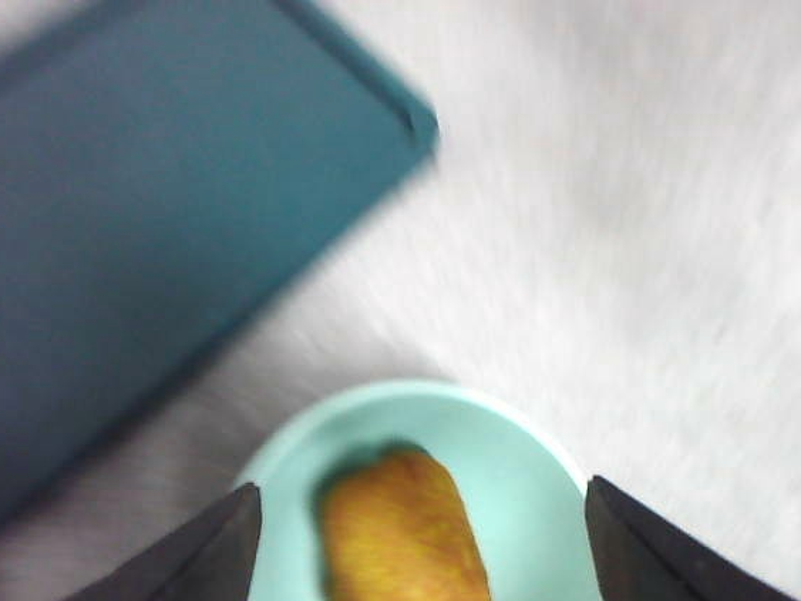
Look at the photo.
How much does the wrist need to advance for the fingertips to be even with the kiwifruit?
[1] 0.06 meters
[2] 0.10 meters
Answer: 1
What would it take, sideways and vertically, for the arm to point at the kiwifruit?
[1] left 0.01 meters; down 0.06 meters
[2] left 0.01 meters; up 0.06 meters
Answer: 1
